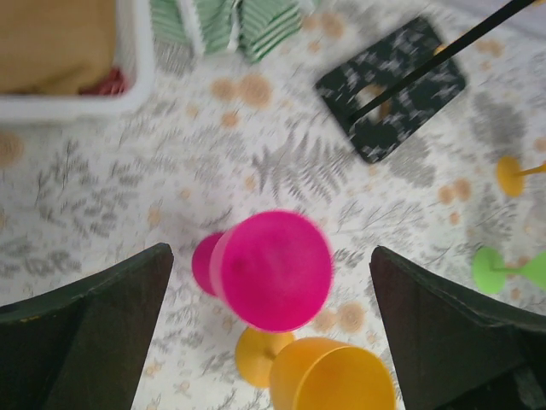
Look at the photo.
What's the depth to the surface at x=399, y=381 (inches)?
4.5 inches
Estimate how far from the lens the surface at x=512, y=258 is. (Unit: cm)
55.0 centimeters
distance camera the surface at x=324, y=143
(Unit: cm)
44.7 centimeters
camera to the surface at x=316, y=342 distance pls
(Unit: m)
0.261 meters
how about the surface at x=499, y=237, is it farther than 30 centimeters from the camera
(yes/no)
yes
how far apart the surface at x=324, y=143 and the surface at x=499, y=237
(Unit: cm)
35.0 centimeters
